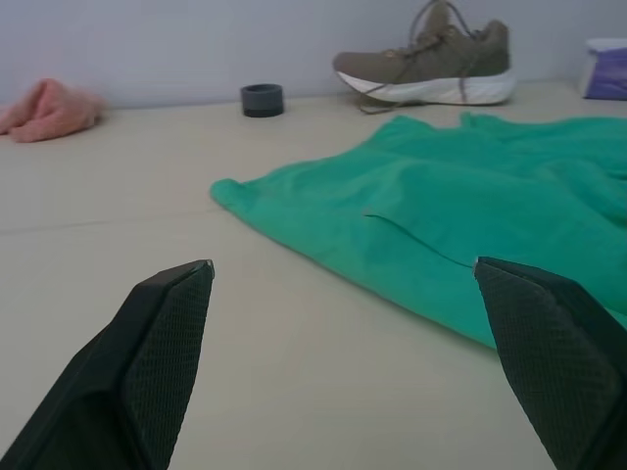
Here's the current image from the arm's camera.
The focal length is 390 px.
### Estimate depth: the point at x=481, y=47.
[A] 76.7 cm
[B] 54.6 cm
[B]

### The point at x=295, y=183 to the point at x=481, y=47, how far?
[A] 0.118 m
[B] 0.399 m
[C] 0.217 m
[B]

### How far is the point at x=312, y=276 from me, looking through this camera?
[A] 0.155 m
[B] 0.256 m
[B]

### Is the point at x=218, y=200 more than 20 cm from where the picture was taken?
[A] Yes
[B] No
[A]

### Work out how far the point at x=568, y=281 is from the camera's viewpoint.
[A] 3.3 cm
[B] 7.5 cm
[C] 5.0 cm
[B]

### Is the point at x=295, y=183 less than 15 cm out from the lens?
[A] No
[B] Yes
[A]

